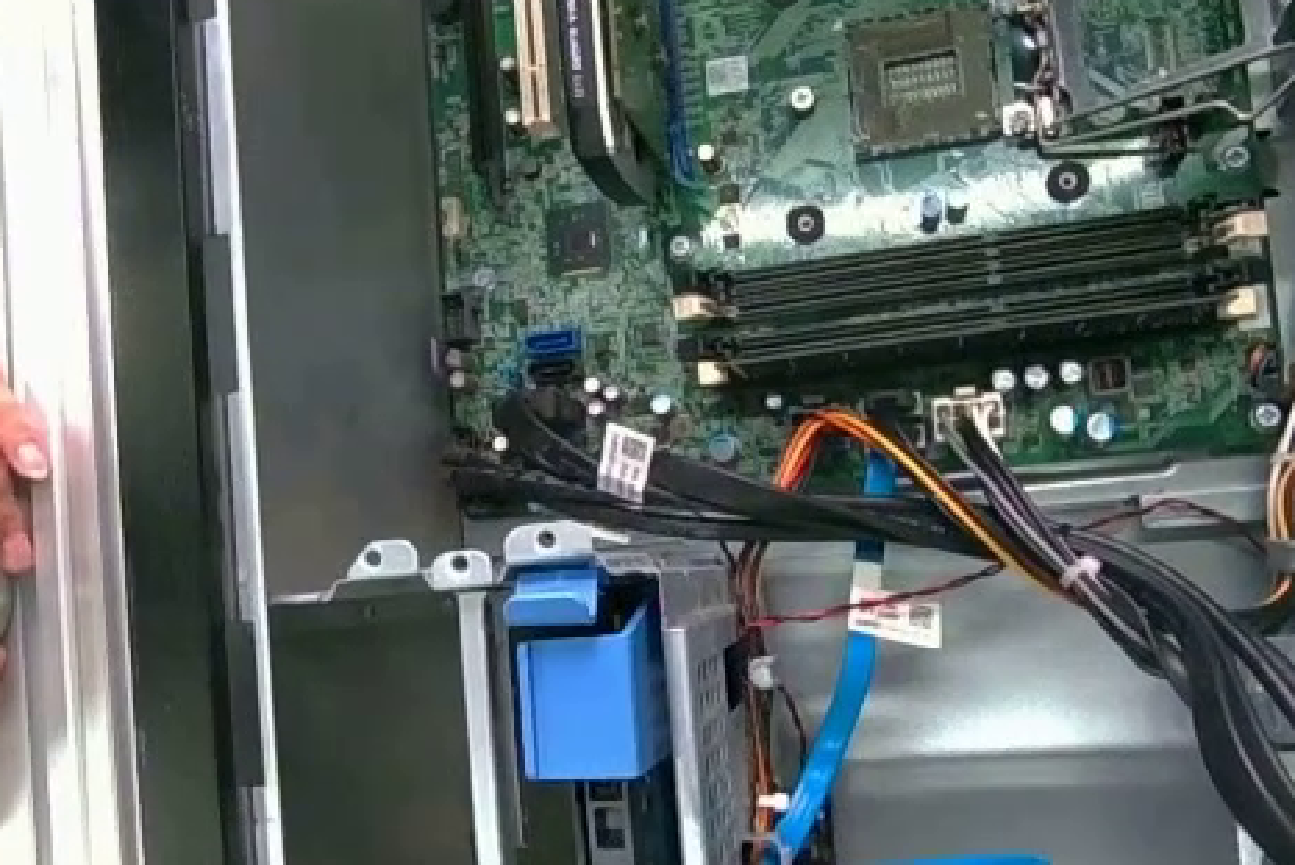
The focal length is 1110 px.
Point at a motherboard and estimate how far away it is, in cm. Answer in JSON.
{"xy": [871, 118], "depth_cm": 33.0}
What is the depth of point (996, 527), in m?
0.268
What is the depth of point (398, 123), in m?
0.338
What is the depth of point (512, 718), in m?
0.213
